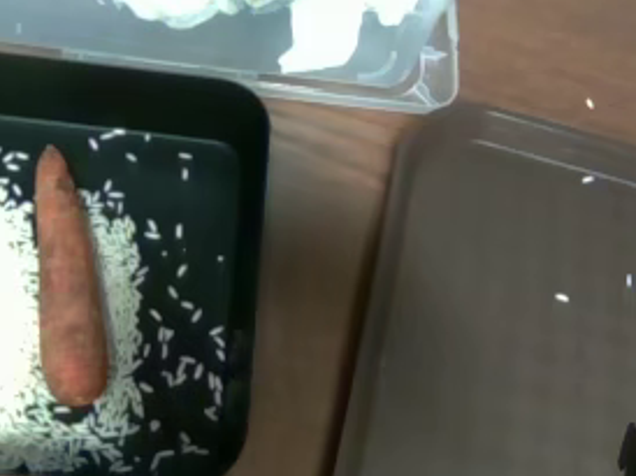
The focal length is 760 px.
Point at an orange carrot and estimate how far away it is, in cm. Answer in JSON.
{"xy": [75, 342], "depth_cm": 30.2}
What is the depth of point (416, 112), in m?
0.414
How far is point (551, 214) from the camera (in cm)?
39.3
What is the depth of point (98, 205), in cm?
36.2
